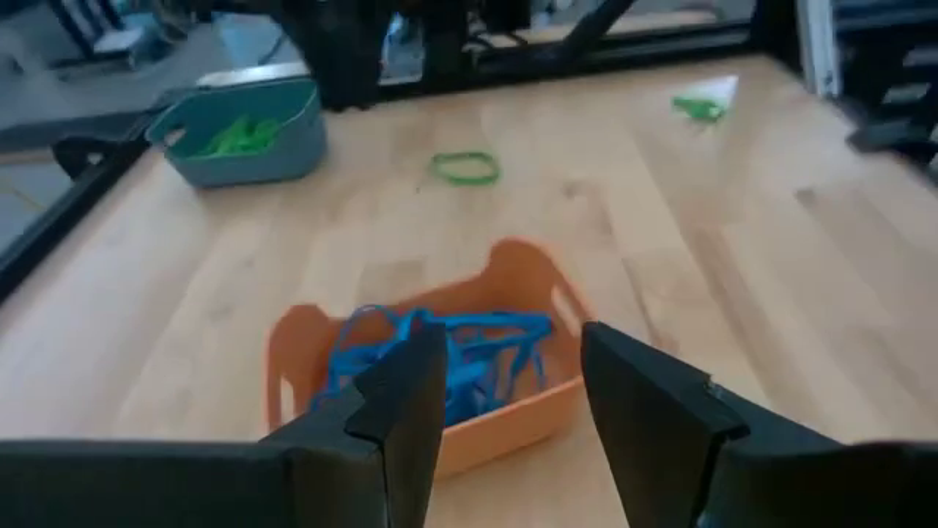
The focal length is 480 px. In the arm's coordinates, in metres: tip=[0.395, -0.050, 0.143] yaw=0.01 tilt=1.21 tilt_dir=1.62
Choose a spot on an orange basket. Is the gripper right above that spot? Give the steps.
Orange basket: pixel (519, 285)
Where the gripper would land: below the picture
Offset right in the picture: about 0.005 m
Offset up in the picture: about 0.135 m
Picture right, in the arm's axes = (cos(yaw), sin(yaw)) = (cos(0.01), sin(0.01)) = (1.000, 0.010)
Picture up, in the arm's axes = (-sin(yaw), cos(yaw)) = (-0.010, 1.000)
Move = offset right * picture right + offset up * picture up = 0.005 * (1.000, 0.010) + 0.135 * (-0.010, 1.000) = (0.004, 0.135) m
New position = tip + move = (0.395, -0.050) + (0.004, 0.135) = (0.399, 0.085) m
Distance to move = sqrt(0.004^2 + 0.135^2) = 0.135 m
Lined up (within 0.02 m)? 0.135 >= 0.02, so no
